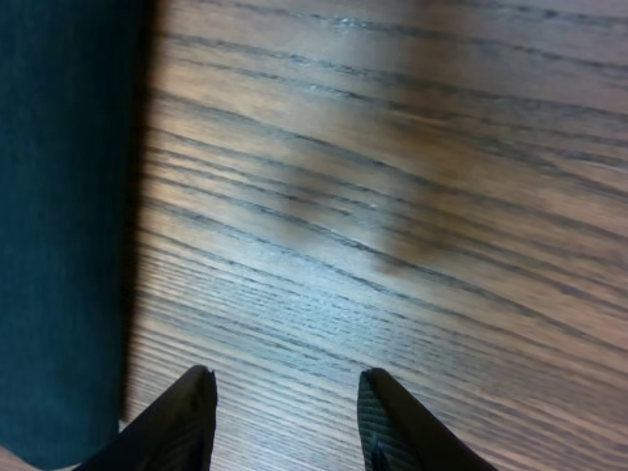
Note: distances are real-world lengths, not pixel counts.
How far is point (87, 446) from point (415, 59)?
6.89 inches

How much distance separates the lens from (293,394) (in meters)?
0.142

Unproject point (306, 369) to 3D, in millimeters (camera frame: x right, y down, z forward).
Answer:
(-3, 43, 136)

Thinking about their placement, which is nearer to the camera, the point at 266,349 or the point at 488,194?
the point at 488,194

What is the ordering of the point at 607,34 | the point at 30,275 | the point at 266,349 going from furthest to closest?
the point at 266,349, the point at 30,275, the point at 607,34

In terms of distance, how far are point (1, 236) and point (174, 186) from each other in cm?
4.8

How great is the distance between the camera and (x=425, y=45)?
0.288 feet

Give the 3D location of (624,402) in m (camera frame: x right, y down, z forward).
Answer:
(0.084, 0.045, 0.120)

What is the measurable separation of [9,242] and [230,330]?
0.221ft

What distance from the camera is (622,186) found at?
94mm

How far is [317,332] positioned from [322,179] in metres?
0.049

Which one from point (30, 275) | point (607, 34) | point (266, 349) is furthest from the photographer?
point (266, 349)

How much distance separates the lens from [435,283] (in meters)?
0.113

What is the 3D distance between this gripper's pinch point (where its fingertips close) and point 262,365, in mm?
46

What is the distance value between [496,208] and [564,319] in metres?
0.036

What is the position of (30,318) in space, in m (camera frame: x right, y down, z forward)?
(-0.086, 0.025, 0.123)

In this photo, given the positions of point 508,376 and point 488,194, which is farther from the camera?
point 508,376

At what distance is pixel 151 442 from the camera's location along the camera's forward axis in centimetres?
5.9

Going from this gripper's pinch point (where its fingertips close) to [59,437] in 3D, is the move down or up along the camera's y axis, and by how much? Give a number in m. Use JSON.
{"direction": "down", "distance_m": 0.042}

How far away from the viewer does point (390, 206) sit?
10.5cm

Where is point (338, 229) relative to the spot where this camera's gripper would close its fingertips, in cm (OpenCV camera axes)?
(1.3, -3.6, 1.6)

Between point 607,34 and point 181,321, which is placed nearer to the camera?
point 607,34

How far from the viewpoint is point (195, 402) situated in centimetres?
7.7

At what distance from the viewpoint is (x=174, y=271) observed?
12.7cm

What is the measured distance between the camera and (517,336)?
0.381 feet

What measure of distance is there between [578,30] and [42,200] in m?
0.123

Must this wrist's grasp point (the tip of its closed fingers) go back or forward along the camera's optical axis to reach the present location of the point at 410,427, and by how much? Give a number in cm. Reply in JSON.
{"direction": "back", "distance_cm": 2.9}
